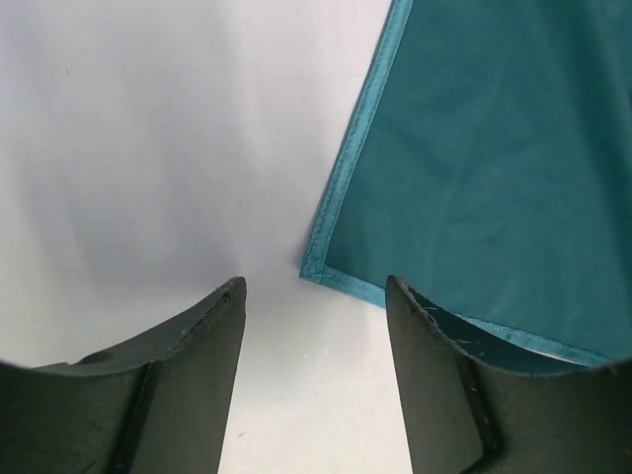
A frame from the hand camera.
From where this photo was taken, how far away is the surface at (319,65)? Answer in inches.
Estimated at 5.9 in.
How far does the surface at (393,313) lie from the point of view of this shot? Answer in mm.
135 mm from the camera.
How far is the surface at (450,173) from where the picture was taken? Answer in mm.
I'd say 173 mm.
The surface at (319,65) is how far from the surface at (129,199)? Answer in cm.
They're about 8.7 cm apart.
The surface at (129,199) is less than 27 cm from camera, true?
Yes
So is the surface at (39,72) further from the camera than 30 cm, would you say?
No
